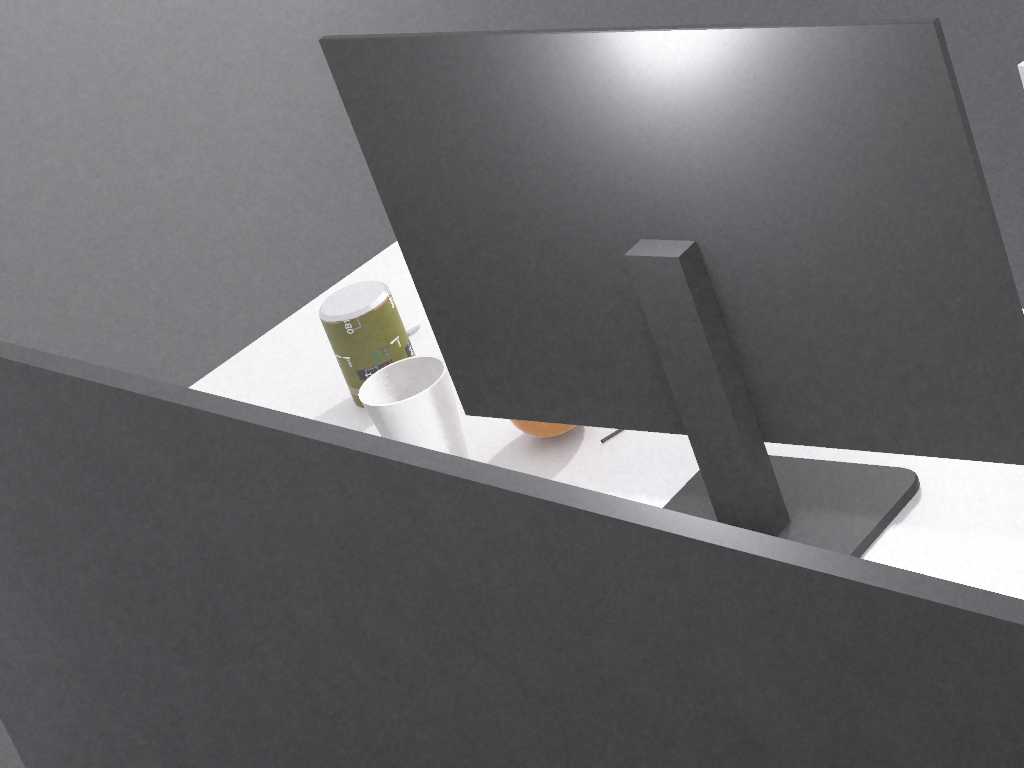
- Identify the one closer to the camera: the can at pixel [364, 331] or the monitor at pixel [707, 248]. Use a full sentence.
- Comparing the can at pixel [364, 331] and the monitor at pixel [707, 248], the smaller distance from the camera belongs to the monitor.
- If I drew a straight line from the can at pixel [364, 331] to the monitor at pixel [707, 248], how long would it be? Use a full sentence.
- Measured in 3D, the distance from the can at pixel [364, 331] to the monitor at pixel [707, 248] is 61 cm.
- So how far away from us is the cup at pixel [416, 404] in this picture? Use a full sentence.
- The cup at pixel [416, 404] lies at roughly 261 cm from the camera.
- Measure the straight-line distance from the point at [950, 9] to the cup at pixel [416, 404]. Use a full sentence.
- The segment joining the point at [950, 9] and the cup at pixel [416, 404] has a length of 262 cm.
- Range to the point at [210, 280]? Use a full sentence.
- The distance between the camera and the point at [210, 280] comes out to 505 cm.
